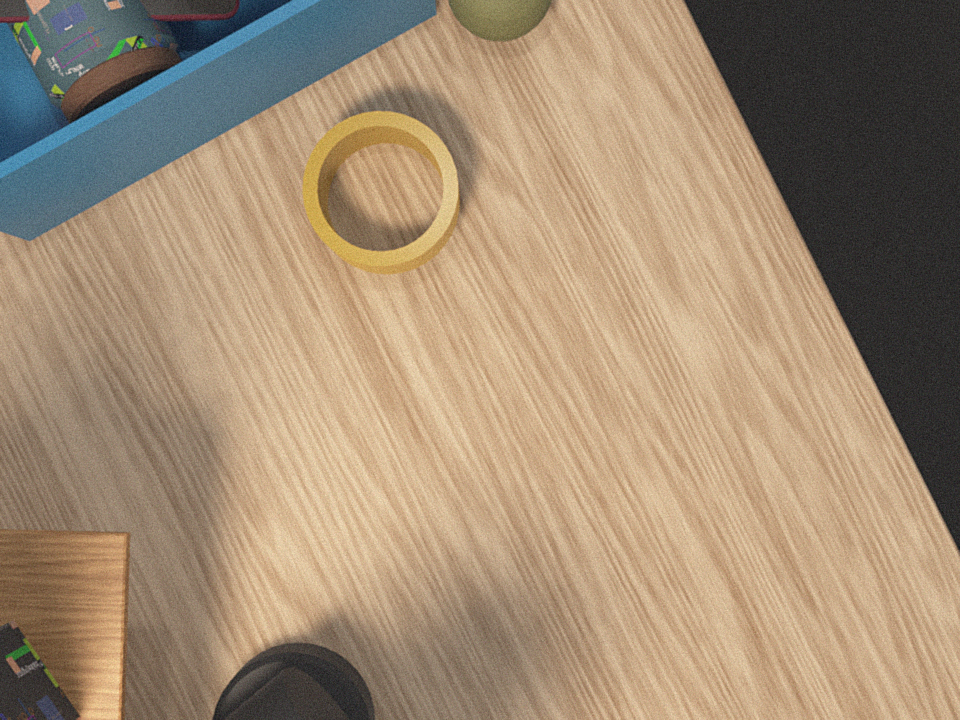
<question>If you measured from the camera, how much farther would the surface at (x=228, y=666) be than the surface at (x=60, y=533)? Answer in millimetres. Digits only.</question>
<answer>176</answer>
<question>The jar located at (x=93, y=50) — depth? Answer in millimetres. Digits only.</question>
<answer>640</answer>
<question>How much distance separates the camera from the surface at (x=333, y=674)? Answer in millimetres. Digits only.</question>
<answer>682</answer>
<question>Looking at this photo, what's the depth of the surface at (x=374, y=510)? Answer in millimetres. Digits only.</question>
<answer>719</answer>
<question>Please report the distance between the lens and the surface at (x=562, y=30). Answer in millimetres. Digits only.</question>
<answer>728</answer>
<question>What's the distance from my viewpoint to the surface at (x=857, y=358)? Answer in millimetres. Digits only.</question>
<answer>722</answer>
